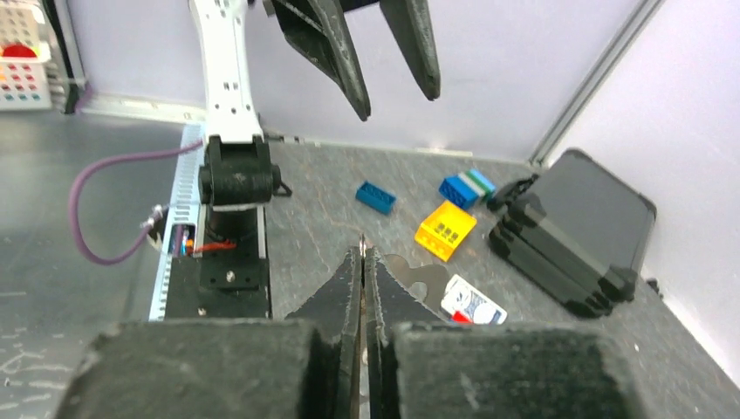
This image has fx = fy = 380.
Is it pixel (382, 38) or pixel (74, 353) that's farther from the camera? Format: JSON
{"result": "pixel (382, 38)"}
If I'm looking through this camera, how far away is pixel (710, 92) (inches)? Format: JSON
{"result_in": 25.9}
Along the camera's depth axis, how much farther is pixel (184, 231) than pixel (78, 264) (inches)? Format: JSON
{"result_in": 3.0}
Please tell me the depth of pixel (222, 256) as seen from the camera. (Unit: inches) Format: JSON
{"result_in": 18.8}
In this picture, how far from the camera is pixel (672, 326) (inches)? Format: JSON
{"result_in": 25.4}
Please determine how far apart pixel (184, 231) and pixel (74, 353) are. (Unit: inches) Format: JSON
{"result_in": 7.2}
